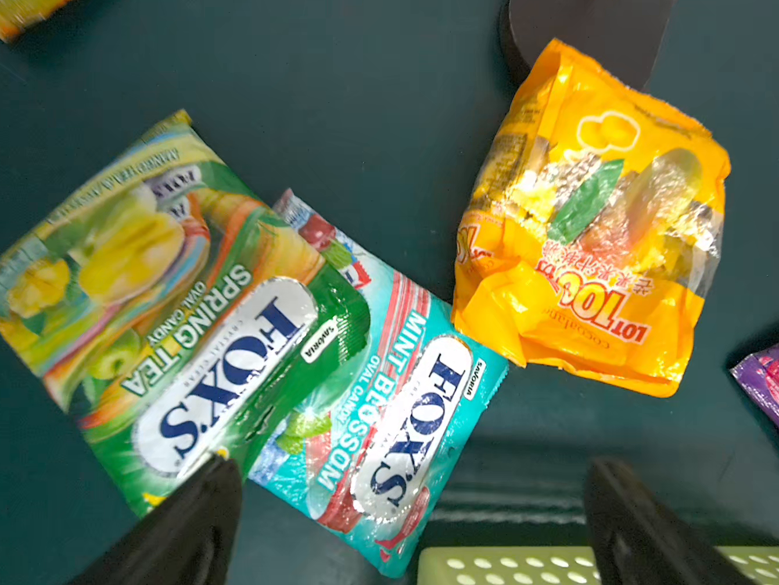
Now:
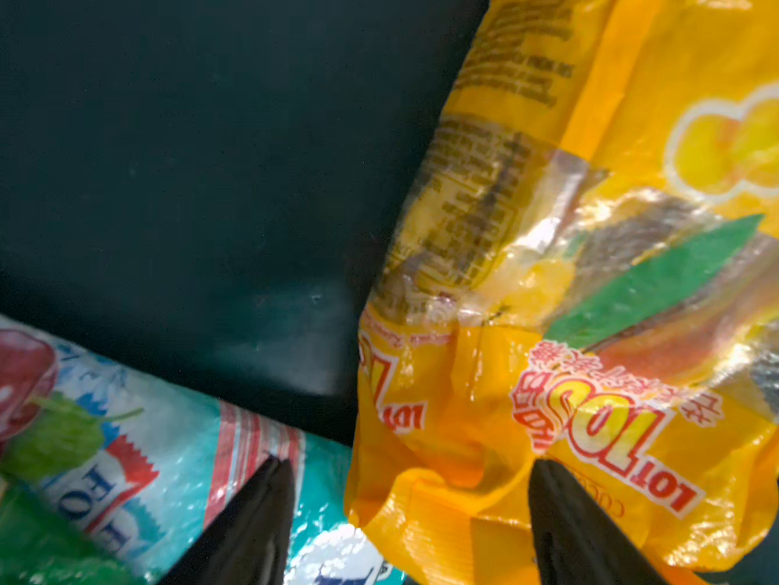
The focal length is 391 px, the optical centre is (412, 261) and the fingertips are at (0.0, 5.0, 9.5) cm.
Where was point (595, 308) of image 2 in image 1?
[568, 210]
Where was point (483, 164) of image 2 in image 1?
[512, 146]
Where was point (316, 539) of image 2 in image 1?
[438, 336]
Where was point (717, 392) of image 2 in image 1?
[649, 277]
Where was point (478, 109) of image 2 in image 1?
[509, 130]
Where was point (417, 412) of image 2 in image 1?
[489, 255]
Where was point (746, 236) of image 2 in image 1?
[620, 170]
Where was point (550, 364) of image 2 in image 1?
[554, 258]
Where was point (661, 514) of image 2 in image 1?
[631, 346]
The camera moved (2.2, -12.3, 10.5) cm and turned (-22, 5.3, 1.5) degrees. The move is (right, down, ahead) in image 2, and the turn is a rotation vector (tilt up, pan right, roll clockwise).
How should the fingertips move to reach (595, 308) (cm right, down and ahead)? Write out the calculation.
In image 1: (568, 210)
Lens distortion: small
Corrected for the turn = (568, 210) rotated by (22, -5.3, -1.5) degrees = (542, 41)
Parallax in y = 41 - 308 = -267 px
Pixels from centre = 41 - 261 = -220 px
Depth = (focal length × move down - pixels from centre × move ahead) / parallax = (391 × (-12.3) - (-220) × 10.5) / (-267) = (-4809.3 - (-2310)) / (-267) = -2499.3 / (-267) = 9.4 cm
Right of the camera = (x - centre x) × depth / focal length = (595 - 412) × 9.4 / 391 = 4.4 cm
Down from the camera = (y - centre y) × depth / focal length = (308 - 261) × 9.4 / 391 = 1.1 cm
Offset = (right, down, depth) - fingertips = (4.4, 1.1, 9.4) - (0.0, 5.0, 9.5) = (4.4, -3.9, -0.1) cm
If I closed now, would that point be between the fingertips? no
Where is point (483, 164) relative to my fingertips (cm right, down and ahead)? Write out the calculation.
In image 1: (512, 146)
Lens distortion: small, but non-square pixels can throw off triangulation
Estimated depth ≈ 8.6 cm
Right of the camera = (x - centre x) × depth / focal length = (483 - 412) × 8.6 / 391 = 1.6 cm
Down from the camera = (y - centre y) × depth / focal length = (164 - 261) × 8.6 / 391 = -2.1 cm
Offset = (right, down, depth) - fingertips = (1.6, -2.1, 8.6) - (0.0, 5.0, 9.5) = (1.6, -7.1, -0.9) cm
If I closed now, would that point be between the fingertips? no
